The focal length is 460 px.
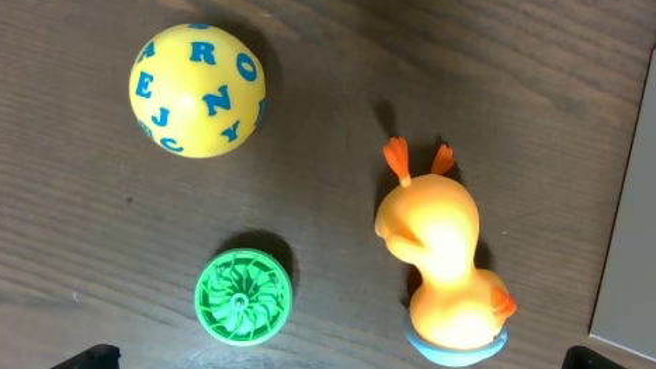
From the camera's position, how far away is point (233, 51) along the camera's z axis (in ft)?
0.713

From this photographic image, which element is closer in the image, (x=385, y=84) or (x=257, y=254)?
(x=257, y=254)

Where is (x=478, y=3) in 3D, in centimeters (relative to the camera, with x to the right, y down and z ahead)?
(9.3, -11.1, 28.5)

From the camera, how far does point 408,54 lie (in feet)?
0.919

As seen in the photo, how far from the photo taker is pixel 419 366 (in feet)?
0.871

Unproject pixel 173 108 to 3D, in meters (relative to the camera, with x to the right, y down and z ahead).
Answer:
(-0.069, -0.034, 0.207)

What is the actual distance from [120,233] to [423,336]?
0.586 feet

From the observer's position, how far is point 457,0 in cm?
28.5

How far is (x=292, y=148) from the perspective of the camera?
0.271 metres

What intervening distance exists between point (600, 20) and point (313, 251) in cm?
23.1

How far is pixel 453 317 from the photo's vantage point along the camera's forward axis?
223 millimetres

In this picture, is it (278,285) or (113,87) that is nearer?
(278,285)

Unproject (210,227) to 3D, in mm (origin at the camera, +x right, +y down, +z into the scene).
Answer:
(-68, 26, 264)

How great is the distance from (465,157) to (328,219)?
3.61 inches

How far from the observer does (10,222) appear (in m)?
0.257

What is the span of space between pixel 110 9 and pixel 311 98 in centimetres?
12.7

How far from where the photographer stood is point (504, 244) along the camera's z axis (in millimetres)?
275

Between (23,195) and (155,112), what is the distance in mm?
113

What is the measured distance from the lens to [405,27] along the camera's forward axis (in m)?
0.281

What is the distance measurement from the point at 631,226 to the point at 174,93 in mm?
262

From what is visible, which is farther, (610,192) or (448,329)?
(610,192)
